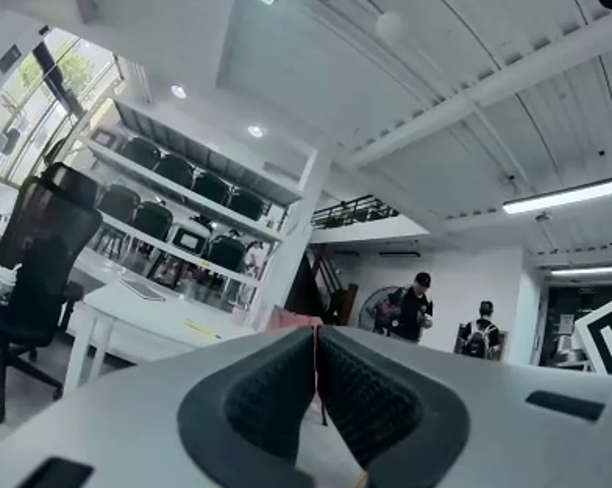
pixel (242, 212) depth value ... 2.06m
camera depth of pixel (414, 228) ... 4.82m
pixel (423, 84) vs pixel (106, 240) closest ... Pixel (423, 84)
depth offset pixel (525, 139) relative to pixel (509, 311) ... -1.87m
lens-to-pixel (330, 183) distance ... 6.38m
